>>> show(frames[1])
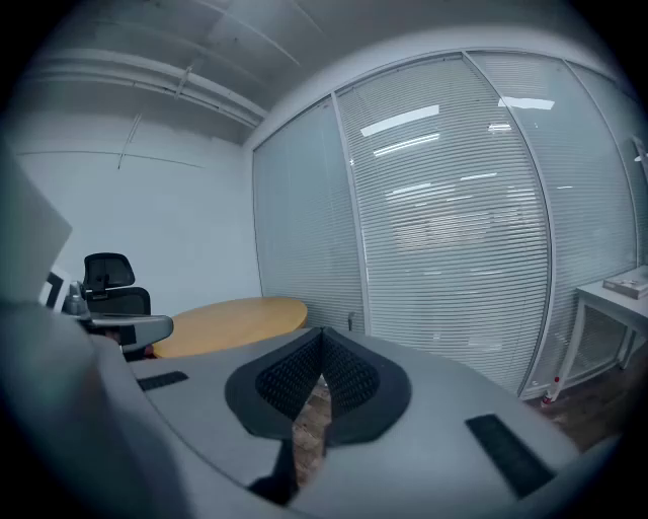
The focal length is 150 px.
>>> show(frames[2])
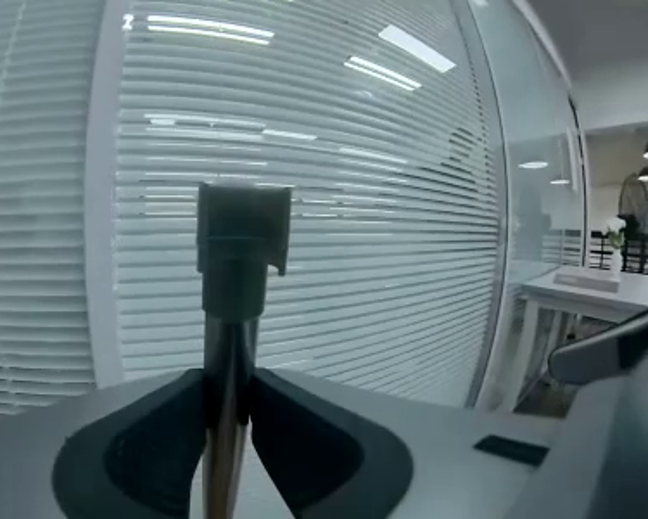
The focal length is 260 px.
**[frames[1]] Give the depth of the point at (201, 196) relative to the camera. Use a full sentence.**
The camera depth at the point at (201, 196) is 116.1 centimeters.

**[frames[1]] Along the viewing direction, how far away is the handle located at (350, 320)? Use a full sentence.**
The camera sees the handle located at (350, 320) at a depth of 87.0 centimeters.

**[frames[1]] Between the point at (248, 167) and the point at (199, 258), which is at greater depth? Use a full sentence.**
Comparing the point at (199, 258) and the point at (248, 167), the more distant object is the point at (248, 167).

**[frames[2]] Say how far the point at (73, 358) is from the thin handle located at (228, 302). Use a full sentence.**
The point at (73, 358) and the thin handle located at (228, 302) sit about 35.2 centimeters from each other.

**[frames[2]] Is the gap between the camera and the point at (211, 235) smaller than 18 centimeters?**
yep

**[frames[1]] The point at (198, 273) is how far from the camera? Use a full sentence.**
Judging by eye, the point at (198, 273) is 107.8 centimeters from the camera.

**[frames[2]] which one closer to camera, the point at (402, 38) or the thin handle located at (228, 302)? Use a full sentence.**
The nearer to the camera, of the point at (402, 38) and the thin handle located at (228, 302), is the thin handle located at (228, 302).

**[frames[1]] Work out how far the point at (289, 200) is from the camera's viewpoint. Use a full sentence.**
The camera is separated from the point at (289, 200) by 113.5 centimeters.

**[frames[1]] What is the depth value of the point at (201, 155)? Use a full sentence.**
Looking through the camera, the point at (201, 155) is about 116.2 centimeters away.

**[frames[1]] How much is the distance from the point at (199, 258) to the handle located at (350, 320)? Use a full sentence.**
In the real scene, the point at (199, 258) and the handle located at (350, 320) are separated by 131.8 centimeters, point to point.

